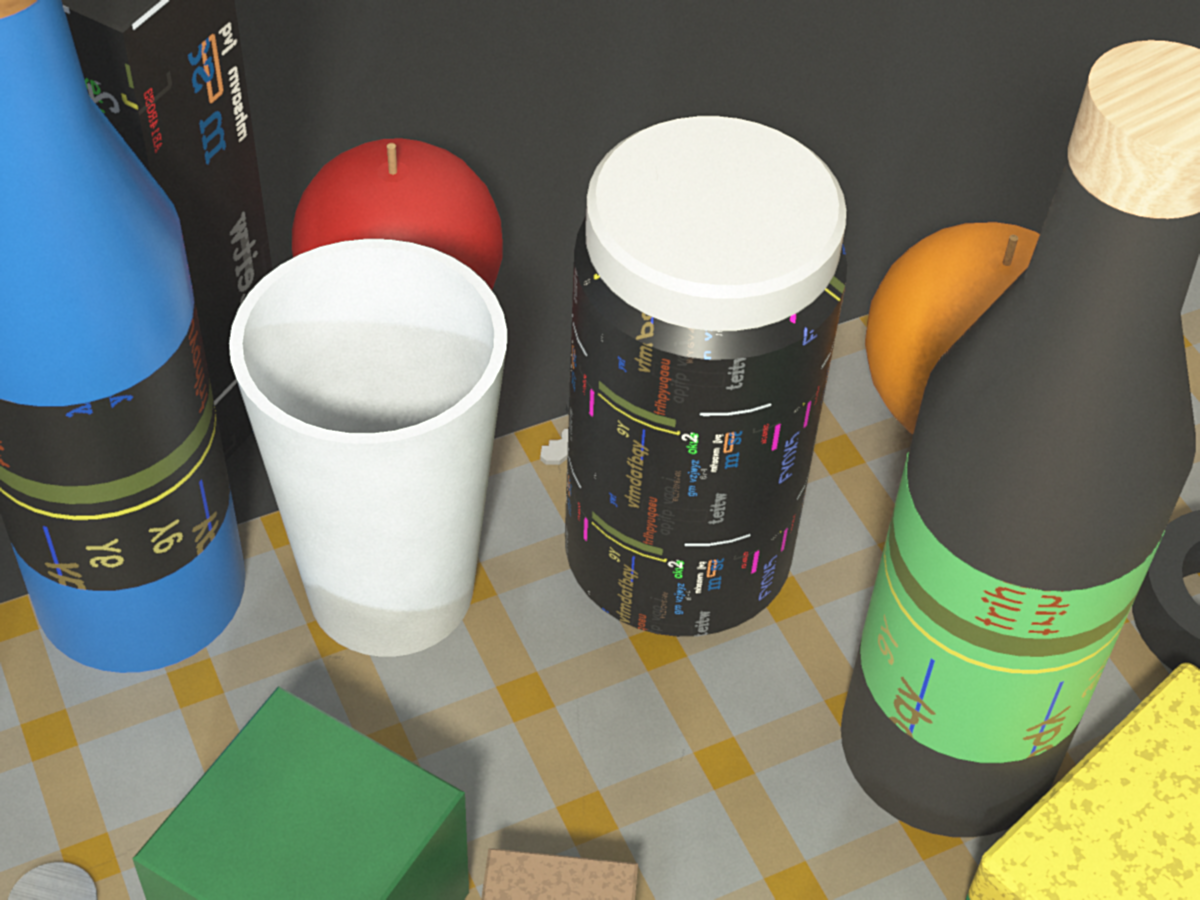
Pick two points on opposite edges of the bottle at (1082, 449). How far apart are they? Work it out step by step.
True span ≈ 5.8 cm
Edge pixels: (927, 382), (1180, 492)
Span in the image = √((1180 − 927)² + (492 − 382)²) = 276 px
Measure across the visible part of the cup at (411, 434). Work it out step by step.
True span ≈ 6.2 cm
Edge pixels: (270, 481), (497, 407)
Span in the image = √((497 − 270)² + (481 − 407)²) = 239 px
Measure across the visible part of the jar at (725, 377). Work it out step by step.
True span ≈ 6.5 cm
Edge pixels: (570, 372), (826, 381)
Span in the image = √((826 − 570)² + (381 − 372)²) = 256 px
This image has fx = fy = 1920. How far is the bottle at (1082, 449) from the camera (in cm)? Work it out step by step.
Distance from the camera = focal length × true span / span in the image = 1920 × 5.8 / 276 = 40.3 cm
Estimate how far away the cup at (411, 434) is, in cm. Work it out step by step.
Distance from the camera = focal length × true span / span in the image = 1920 × 6.2 / 239 = 49.8 cm
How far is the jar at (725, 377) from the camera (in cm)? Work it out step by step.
Distance from the camera = focal length × true span / span in the image = 1920 × 6.5 / 256 = 48.8 cm
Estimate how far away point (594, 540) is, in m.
0.526
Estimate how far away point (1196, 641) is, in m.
0.532
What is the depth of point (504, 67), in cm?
70.3
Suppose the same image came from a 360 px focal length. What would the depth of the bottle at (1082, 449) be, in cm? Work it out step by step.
Distance from the camera = focal length × true span / span in the image = 360 × 5.8 / 276 = 7.6 cm
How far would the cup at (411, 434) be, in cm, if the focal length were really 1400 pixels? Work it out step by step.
Distance from the camera = focal length × true span / span in the image = 1400 × 6.2 / 239 = 36.3 cm
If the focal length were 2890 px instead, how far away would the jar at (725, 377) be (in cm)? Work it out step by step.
Distance from the camera = focal length × true span / span in the image = 2890 × 6.5 / 256 = 73.4 cm
